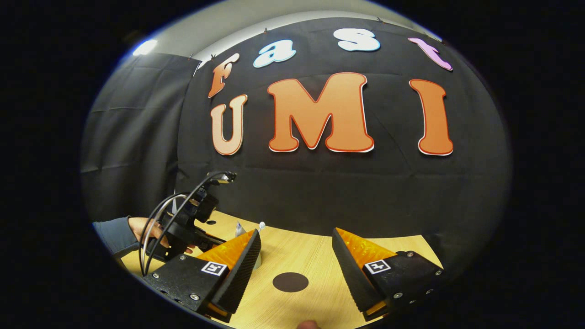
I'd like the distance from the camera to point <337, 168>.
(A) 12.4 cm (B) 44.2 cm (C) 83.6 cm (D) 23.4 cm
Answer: B
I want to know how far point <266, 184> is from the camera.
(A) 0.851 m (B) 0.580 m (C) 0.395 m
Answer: B
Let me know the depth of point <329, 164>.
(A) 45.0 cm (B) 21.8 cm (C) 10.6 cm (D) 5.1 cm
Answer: A
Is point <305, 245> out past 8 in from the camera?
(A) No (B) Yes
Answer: B
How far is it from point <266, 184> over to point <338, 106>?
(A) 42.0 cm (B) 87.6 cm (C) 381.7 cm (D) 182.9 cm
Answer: A
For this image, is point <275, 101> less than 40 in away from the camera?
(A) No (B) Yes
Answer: B
